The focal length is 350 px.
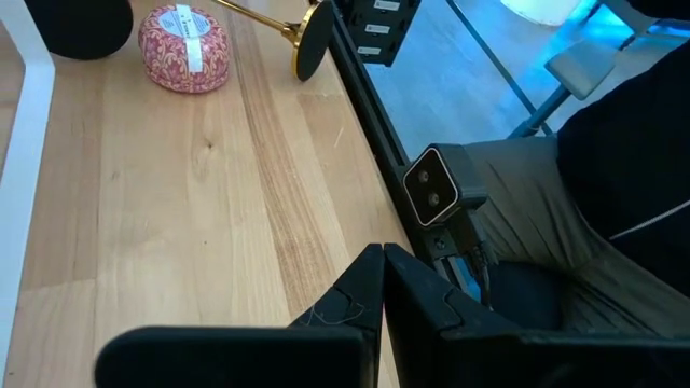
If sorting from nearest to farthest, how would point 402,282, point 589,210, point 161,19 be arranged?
point 402,282 → point 161,19 → point 589,210

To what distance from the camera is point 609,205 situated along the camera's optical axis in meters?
0.53

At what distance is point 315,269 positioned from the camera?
223mm

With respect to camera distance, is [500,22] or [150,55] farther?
[500,22]

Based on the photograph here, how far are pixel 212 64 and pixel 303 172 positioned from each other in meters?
0.10

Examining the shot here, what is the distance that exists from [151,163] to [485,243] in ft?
0.73

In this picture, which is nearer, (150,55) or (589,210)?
(150,55)

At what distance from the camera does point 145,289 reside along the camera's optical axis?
18.6cm

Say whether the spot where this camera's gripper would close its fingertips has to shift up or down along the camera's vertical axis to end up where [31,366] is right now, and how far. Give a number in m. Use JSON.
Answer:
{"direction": "down", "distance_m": 0.057}

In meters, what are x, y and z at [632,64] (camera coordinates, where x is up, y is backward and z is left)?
(1.039, -2.690, -2.215)

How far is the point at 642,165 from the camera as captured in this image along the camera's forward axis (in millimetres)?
496

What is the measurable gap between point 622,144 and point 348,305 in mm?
627

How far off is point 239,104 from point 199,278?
0.14m

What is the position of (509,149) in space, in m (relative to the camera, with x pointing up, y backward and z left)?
(0.086, -0.619, -0.287)

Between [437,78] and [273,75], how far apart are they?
1.75 m

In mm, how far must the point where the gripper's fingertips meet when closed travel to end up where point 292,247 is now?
126

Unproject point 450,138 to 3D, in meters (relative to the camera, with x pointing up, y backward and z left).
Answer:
(0.275, -1.631, -0.476)

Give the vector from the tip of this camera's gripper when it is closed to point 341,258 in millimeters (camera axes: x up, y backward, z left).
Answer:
(-21, -123, 15)

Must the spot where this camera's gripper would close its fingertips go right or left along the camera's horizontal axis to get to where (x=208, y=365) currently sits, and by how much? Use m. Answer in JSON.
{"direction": "left", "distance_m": 0.025}

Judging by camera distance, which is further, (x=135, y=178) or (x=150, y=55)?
(x=150, y=55)

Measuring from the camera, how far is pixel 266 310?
0.654 feet

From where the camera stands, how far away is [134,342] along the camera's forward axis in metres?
0.04

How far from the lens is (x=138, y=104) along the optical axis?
25.0 centimetres

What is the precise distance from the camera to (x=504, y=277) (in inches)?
23.77

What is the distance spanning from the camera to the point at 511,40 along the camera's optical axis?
2463 mm

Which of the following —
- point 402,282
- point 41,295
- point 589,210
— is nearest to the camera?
point 402,282

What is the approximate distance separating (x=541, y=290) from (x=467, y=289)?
44.7cm
